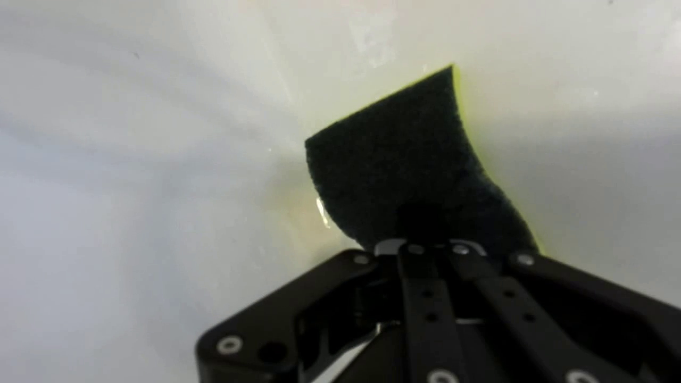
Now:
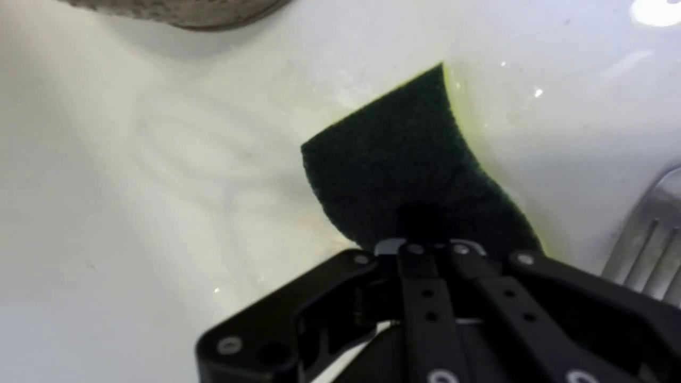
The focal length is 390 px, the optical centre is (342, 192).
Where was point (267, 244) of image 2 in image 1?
[344, 75]
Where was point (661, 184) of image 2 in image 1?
out of view
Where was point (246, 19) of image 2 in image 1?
out of view
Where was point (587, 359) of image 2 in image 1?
on the gripper
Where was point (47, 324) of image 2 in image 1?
[79, 127]
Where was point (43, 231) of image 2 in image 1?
[85, 18]
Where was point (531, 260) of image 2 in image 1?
on the gripper
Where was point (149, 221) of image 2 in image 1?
[205, 37]
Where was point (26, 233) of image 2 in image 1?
[65, 17]
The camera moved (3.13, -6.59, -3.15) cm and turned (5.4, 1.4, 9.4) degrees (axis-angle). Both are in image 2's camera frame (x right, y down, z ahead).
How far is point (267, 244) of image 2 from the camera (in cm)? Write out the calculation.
In image 1: (344, 75)
Lens distortion: small
Without the rotation = (344, 75) rotated by (-5.4, -1.4, -9.4) degrees = (319, 116)
Parallax in y = 116 - 244 = -128 px
Pixels from centre = 116 - 192 = -76 px
Depth = (focal length * move down - pixels from centre * move ahead) / parallax = (390 * (-6.59) - (-76) * (-3.15)) / (-128) = (-2570.1 - 239.4) / (-128) = -2809.5 / (-128) = 21.9 cm
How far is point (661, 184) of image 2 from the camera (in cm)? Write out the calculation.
In image 1: out of view, so can't triangulate
Depth: about 14.0 cm
